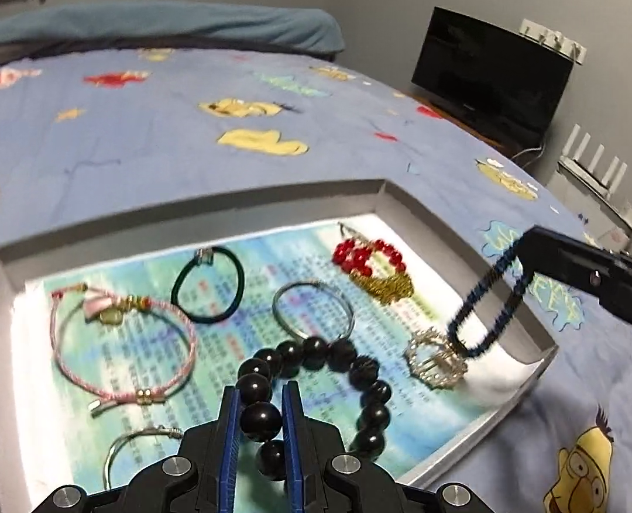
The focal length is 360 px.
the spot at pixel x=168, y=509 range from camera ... 56 mm
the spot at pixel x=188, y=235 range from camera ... 219 mm
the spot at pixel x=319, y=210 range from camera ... 274 mm
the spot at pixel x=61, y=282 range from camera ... 171 mm
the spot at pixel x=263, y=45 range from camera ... 1007 mm
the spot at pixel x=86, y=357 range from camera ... 143 mm
